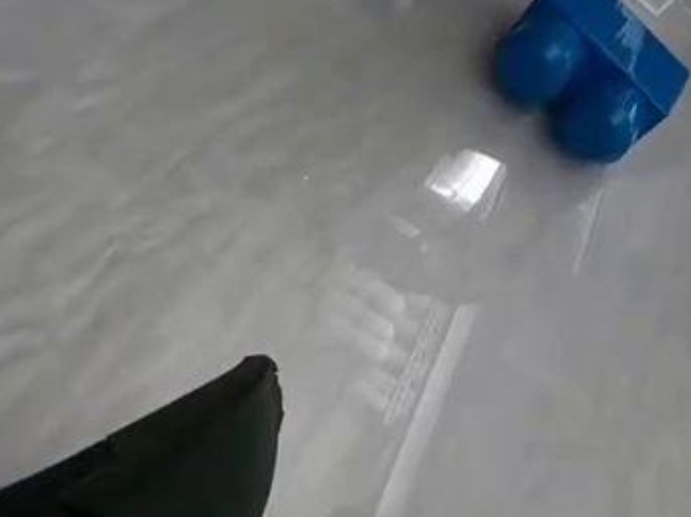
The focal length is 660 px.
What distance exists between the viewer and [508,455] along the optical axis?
0.550 ft

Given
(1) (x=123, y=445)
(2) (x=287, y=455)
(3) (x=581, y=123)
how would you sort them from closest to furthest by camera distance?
(1) (x=123, y=445) < (2) (x=287, y=455) < (3) (x=581, y=123)

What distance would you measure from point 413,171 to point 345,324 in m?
0.06

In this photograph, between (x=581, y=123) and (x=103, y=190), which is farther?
(x=581, y=123)

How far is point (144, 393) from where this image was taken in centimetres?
14.0

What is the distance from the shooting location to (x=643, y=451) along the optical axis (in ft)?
0.61

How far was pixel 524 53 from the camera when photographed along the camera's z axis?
0.733 ft

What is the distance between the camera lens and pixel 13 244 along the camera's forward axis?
0.475 feet

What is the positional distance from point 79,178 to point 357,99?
8.7 cm

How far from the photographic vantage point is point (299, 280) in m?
0.17

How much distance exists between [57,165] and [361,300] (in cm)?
7.7

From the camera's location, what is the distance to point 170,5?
0.19 meters

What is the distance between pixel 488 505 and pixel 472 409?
2.5 centimetres

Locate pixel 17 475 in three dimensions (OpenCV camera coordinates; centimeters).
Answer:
(-5.9, 4.0, 12.5)

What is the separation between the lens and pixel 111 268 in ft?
0.49

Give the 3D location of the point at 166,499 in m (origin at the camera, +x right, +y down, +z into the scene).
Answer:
(-0.019, 0.026, 0.072)

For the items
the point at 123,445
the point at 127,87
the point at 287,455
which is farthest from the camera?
the point at 127,87

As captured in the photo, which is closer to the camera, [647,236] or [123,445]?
[123,445]

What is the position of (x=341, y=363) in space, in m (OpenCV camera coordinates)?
(0.000, 0.026, 0.161)

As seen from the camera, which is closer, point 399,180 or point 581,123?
point 399,180

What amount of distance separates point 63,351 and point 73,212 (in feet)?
0.11

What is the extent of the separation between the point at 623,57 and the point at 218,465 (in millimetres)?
208

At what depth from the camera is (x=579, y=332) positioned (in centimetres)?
19.9
